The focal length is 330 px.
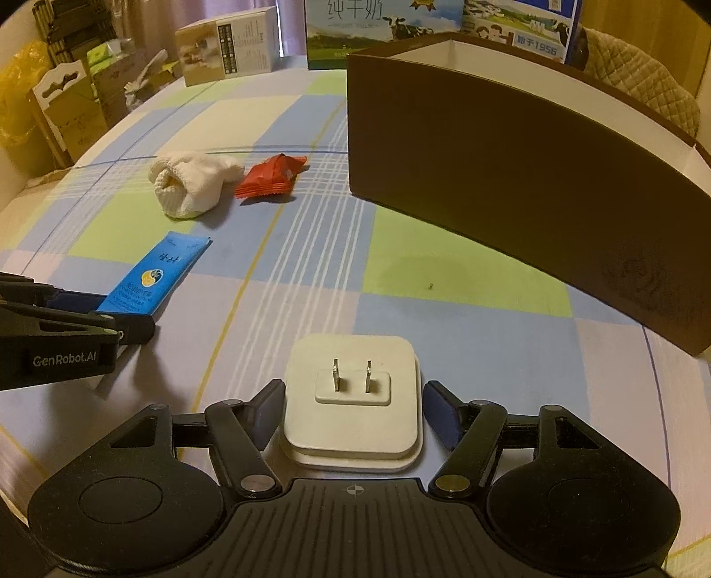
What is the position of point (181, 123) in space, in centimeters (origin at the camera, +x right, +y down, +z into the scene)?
(-25.0, -26.7, 38.1)

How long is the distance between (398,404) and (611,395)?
152 millimetres

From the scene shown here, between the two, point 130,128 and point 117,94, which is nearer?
point 130,128

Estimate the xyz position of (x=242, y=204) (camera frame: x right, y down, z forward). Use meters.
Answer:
(-0.094, -0.087, 0.259)

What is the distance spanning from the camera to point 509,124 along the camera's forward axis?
5.99 inches

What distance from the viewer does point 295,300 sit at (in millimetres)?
201

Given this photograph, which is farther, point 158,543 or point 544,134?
point 544,134

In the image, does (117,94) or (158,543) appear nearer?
(158,543)

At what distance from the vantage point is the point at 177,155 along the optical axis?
22.4cm

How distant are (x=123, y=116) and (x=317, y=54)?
2.953 feet

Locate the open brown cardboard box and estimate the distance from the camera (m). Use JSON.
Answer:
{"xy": [511, 178], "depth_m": 0.178}

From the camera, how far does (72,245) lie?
0.242 m

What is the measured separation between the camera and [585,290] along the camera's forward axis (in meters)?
0.202

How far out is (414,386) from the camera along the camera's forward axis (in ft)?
0.407

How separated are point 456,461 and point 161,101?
69.8 cm

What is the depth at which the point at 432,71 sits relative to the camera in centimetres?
15.1

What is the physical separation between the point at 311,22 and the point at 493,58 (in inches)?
13.09

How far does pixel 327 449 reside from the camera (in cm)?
11.0
